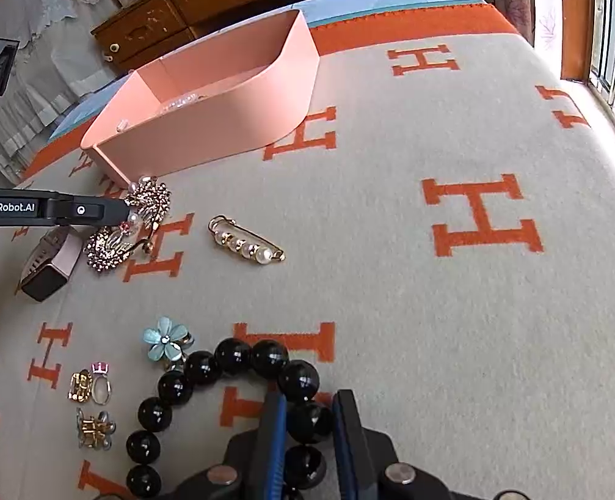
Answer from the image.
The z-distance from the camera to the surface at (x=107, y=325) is 7.5 inches.
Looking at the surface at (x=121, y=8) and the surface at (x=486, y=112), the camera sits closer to the surface at (x=486, y=112).
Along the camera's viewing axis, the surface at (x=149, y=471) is 4.8 inches out.
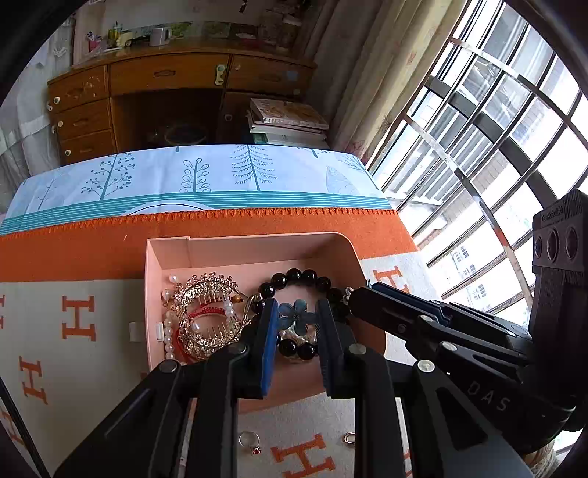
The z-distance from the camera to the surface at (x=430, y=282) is 11.0 inches.
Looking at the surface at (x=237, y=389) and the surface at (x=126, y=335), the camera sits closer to the surface at (x=237, y=389).
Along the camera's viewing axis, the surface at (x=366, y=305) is 4.9 inches out.
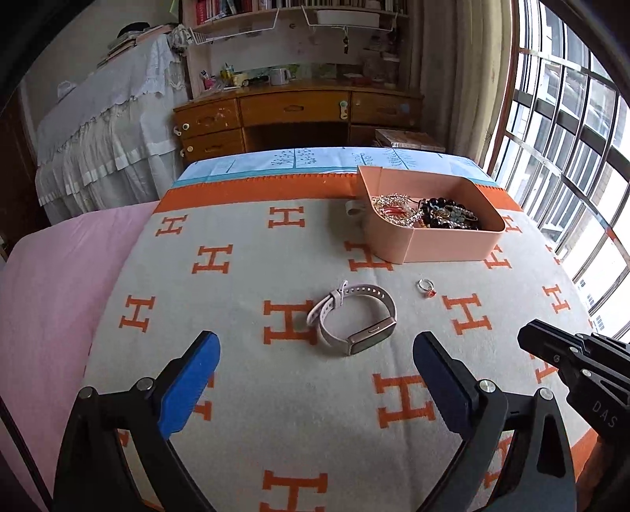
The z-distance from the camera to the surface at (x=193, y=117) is 35.1 inches.
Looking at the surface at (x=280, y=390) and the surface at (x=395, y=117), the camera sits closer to the surface at (x=280, y=390).
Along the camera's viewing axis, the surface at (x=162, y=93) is 32.1 inches out.
